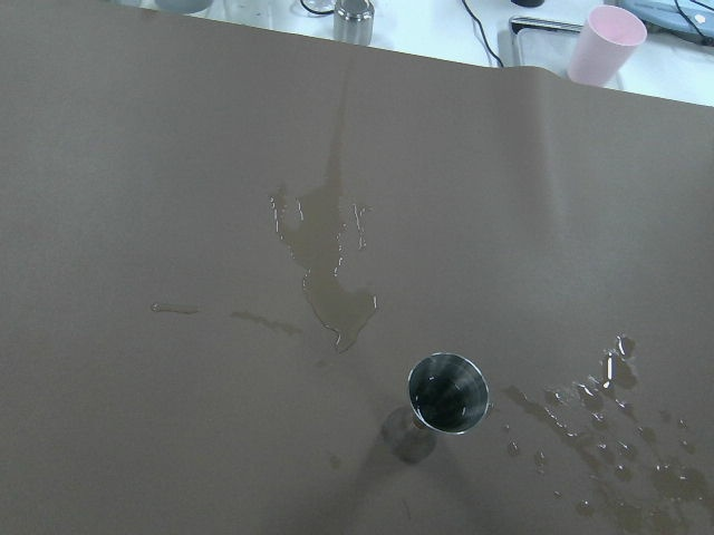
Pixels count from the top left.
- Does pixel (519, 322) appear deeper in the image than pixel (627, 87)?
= No
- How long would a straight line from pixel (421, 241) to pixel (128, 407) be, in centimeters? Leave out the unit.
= 28.1
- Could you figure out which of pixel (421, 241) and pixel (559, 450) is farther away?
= pixel (421, 241)
